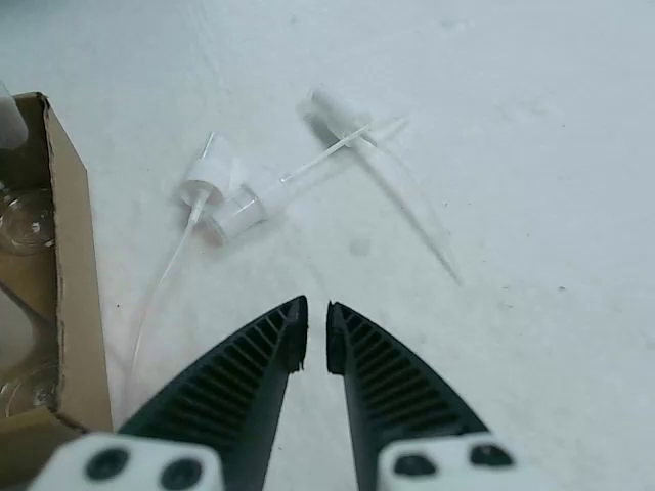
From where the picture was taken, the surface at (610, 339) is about 223 mm away.
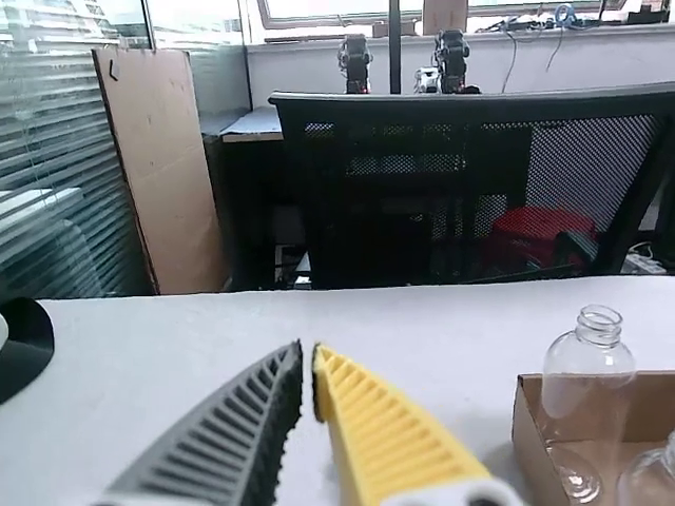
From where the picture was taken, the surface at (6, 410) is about 377 mm away.
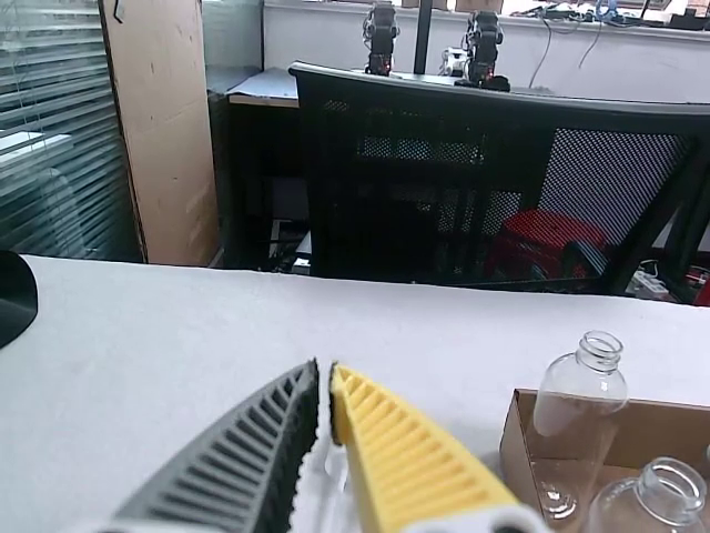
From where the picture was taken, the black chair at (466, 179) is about 724 mm away.
